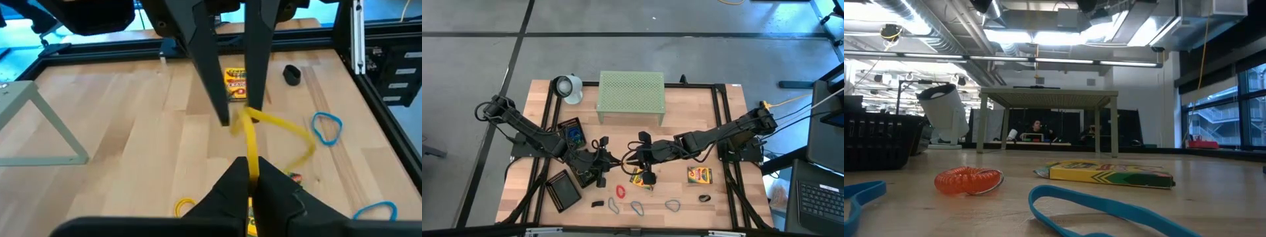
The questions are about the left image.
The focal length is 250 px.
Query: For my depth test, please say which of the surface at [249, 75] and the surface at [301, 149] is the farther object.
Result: surface at [301, 149]
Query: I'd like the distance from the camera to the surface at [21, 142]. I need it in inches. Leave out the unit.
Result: 18.2
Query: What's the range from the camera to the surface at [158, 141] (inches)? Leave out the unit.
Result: 16.8
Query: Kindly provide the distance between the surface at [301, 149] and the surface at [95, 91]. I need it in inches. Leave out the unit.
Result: 17.3
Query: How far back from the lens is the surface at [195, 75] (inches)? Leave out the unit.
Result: 21.8
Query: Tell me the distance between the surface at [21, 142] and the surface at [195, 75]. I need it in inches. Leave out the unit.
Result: 13.7
